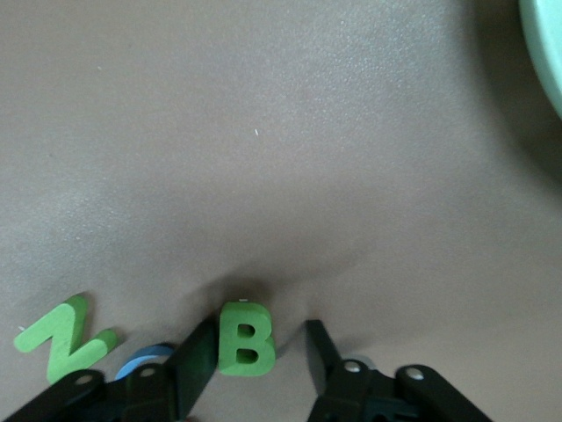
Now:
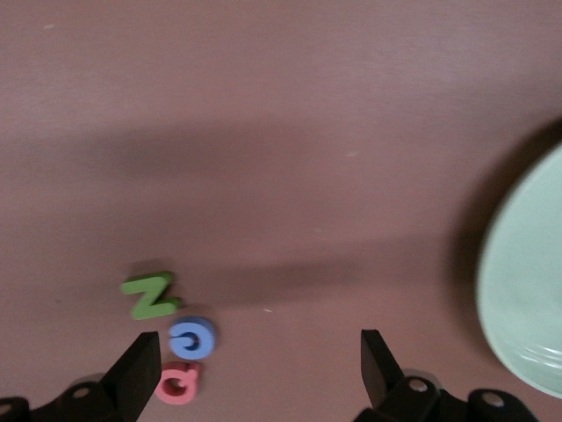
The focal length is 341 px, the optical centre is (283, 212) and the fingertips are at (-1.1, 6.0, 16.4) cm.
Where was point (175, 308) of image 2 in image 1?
[107, 344]
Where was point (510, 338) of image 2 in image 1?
out of view
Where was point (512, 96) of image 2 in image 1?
out of view
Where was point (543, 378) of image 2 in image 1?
out of view
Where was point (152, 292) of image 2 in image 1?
[63, 334]
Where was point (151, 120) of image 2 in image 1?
out of view
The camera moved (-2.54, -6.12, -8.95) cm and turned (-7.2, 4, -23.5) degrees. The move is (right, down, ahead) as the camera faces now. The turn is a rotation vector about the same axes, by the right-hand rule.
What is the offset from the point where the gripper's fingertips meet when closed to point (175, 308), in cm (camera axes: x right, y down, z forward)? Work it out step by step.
Same point in image 1: (107, 344)
Lens distortion: small
Without the rotation = (107, 344) rotated by (7.2, -4, 23.5) degrees = (51, 217)
Shift in x = 51 - 175 = -124 px
Pixels from centre = 51 - 283 = -232 px
Depth = (focal length × move right - pixels from centre × move ahead) / shift = (341 × (-2.54) - (-232) × (-8.95)) / (-124) = (-866.14 - 2076.4) / (-124) = -2942.54 / (-124) = 23.7 cm
Right of the camera = (x - centre x) × depth / focal length = (175 - 283) × 23.7 / 341 = -7.5 cm
Down from the camera = (y - centre y) × depth / focal length = (308 - 212) × 23.7 / 341 = 6.7 cm
Offset = (right, down, depth) - fingertips = (-7.5, 6.7, 23.7) - (-1.1, 6.0, 16.4) = (-6.4, 0.7, 7.3) cm
Is that point where the fingertips would close? no
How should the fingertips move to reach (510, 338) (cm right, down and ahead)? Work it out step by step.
Same point in image 1: out of view, so can't triangulate
Depth ≈ 22.7 cm
Right of the camera ≈ 15.4 cm
Down from the camera ≈ 8.5 cm
Offset = (right, down, depth) - fingertips = (15.4, 8.5, 22.7) - (-1.1, 6.0, 16.4) = (16.5, 2.5, 6.3) cm
Is that point where the fingertips would close? no
